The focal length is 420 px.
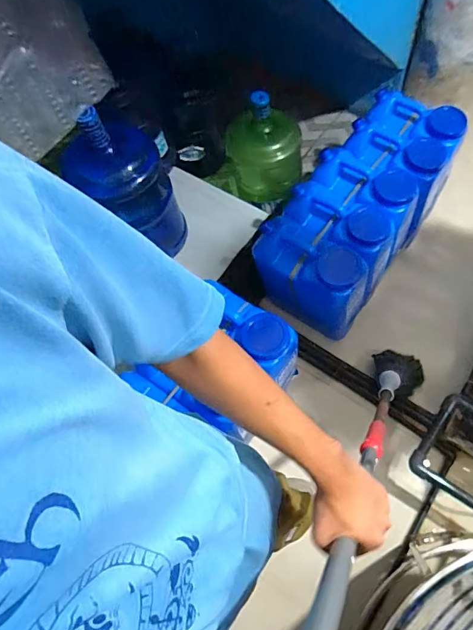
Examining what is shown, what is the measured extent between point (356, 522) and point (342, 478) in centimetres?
4.6

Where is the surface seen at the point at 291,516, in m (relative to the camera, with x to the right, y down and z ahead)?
(0.083, 0.294, 0.580)

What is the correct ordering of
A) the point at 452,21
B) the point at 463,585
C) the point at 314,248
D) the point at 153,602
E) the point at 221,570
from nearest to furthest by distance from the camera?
the point at 153,602
the point at 221,570
the point at 463,585
the point at 314,248
the point at 452,21

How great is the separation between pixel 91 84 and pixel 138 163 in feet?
0.635

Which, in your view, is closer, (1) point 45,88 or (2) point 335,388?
(1) point 45,88

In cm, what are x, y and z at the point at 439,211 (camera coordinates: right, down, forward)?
(109.1, -54.3, 210.6)

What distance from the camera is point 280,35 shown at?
4.253ft

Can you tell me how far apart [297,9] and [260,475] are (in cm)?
120.1

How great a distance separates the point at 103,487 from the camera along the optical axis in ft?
0.726

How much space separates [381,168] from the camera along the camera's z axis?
4.061ft

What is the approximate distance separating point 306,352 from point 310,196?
1.654 ft

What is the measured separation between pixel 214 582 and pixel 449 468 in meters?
1.114

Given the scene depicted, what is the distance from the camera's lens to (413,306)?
1489 millimetres

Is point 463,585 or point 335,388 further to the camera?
point 335,388

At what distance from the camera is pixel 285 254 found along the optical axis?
116.0 cm

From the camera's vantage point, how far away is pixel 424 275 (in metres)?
1.468

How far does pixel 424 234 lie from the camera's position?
4.826 feet

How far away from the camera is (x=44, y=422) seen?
0.188m

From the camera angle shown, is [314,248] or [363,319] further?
[363,319]

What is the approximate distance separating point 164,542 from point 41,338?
175mm

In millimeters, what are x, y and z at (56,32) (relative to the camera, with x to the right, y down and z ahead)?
(-350, -568, 951)

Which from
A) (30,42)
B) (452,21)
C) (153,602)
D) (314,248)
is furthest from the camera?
(452,21)

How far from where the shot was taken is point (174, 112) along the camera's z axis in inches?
59.72
